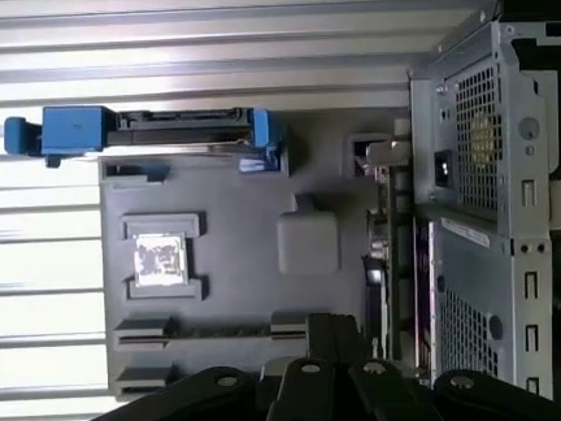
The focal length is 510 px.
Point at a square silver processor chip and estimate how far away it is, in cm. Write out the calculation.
Position in the image: (160, 257)
Opposite edges: (134, 259), (186, 259)
Size in the image = 186 − 134 = 52 px
True size ≈ 3.6 cm
Depth = focal length × true size / size in the image = 510 × 3.6 / 52 = 35.3 cm
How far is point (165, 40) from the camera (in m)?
0.379
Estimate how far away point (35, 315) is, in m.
0.380
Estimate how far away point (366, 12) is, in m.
0.380
